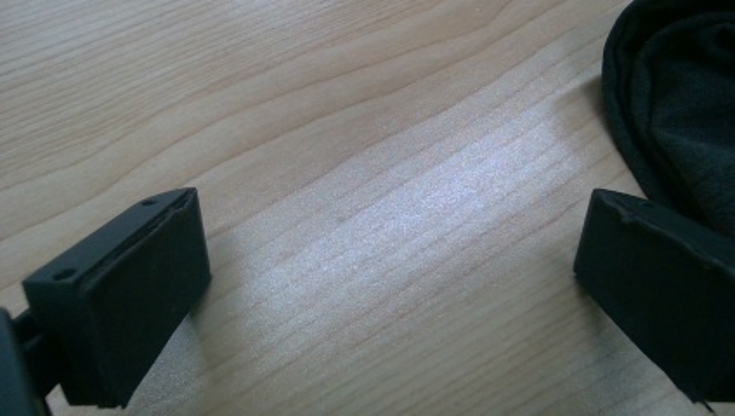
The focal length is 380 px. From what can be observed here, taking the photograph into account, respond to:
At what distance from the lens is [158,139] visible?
0.368 ft

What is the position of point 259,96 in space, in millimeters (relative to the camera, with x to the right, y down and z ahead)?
(-34, -35, 118)

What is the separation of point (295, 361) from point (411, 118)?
76 millimetres

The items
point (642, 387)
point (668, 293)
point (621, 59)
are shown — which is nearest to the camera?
point (668, 293)

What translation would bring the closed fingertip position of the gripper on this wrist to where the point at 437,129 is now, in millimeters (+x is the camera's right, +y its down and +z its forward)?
(11, -26, 3)

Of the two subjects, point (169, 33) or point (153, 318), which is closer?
point (153, 318)

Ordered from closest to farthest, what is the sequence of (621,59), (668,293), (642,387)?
(668,293) → (642,387) → (621,59)

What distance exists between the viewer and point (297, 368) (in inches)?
3.52

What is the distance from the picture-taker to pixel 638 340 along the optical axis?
0.07 meters

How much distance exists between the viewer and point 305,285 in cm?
9.7

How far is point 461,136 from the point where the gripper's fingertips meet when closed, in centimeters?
3.0

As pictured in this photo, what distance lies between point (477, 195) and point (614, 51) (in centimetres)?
5.9

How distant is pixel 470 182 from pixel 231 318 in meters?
0.07

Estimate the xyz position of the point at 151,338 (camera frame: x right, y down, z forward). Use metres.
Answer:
(-0.039, 0.024, 0.068)

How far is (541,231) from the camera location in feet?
0.34

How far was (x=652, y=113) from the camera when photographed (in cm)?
10.4

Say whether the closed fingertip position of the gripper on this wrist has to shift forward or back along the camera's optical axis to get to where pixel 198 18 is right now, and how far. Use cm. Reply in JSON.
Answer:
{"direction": "forward", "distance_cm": 1.9}

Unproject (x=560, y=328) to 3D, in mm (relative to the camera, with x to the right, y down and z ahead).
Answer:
(48, 30, 93)

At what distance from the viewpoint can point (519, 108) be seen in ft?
0.39

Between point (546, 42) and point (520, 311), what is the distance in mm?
92

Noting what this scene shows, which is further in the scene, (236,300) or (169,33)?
(169,33)

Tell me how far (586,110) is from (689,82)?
2.5cm

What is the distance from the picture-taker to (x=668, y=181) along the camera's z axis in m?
0.10

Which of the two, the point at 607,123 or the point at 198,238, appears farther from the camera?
the point at 607,123

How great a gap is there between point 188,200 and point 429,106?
7.5 centimetres

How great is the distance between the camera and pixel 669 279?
6.4 centimetres

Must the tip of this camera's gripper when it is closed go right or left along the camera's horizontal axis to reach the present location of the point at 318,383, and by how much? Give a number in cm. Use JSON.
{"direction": "left", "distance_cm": 2.2}
